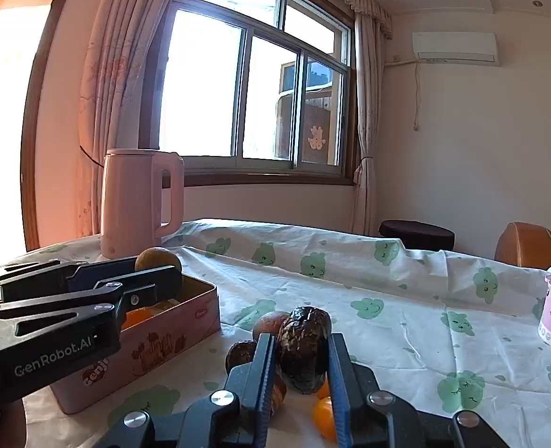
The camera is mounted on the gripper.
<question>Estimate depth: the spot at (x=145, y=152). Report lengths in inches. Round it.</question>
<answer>20 in</answer>
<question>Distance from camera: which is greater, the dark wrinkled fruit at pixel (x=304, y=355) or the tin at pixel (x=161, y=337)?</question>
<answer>the tin</answer>
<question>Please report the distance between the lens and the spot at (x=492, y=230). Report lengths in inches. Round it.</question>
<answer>74 in</answer>
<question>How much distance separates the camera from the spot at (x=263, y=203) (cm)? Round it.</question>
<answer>177 cm</answer>
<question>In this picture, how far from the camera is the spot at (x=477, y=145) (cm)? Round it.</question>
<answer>193 cm</answer>
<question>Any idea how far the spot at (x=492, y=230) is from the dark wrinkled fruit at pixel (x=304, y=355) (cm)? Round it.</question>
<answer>250 cm</answer>
